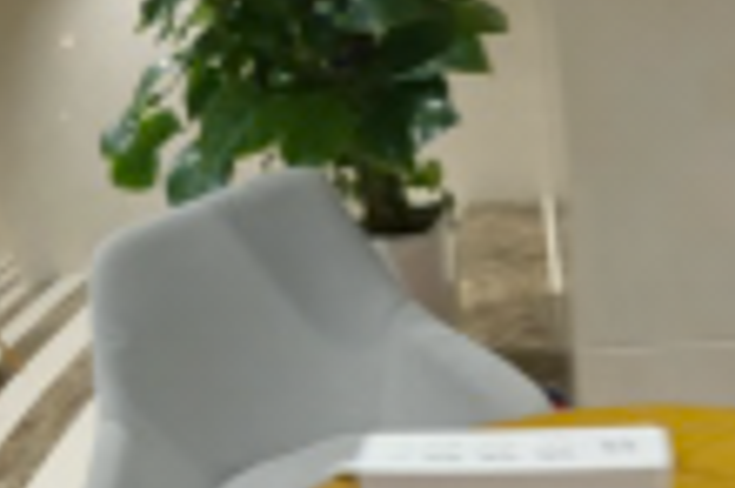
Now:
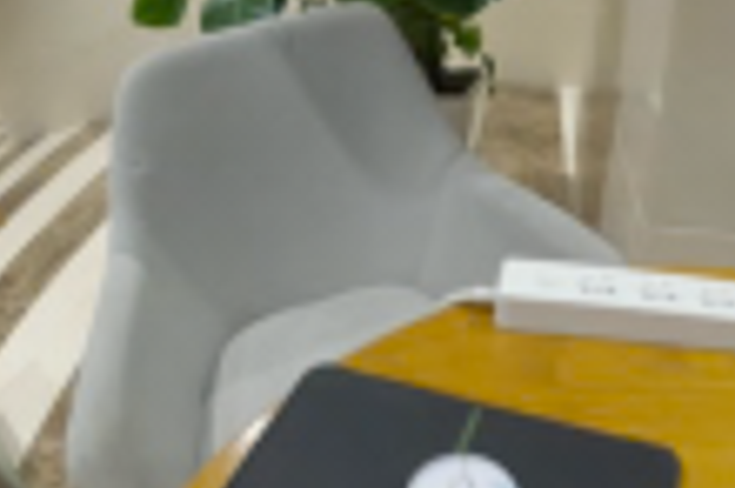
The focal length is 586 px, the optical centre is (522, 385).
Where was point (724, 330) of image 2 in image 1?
[565, 479]
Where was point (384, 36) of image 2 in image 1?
[321, 199]
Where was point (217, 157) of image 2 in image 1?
[183, 328]
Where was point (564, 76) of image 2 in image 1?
[544, 187]
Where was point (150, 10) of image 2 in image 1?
[127, 173]
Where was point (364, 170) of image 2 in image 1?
[318, 329]
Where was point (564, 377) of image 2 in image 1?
out of view
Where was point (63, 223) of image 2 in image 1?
[78, 369]
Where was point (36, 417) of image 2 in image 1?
out of view
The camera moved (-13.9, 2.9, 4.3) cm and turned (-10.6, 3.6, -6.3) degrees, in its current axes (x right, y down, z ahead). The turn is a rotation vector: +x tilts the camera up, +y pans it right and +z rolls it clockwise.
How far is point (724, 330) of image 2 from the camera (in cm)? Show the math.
In image 1: (565, 479)
Lens distortion: too large to triangulate
Estimated depth ~ 38.9 cm
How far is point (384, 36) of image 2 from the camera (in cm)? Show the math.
In image 1: (321, 199)
Lens distortion: too large to triangulate
Estimated depth ~ 79.9 cm
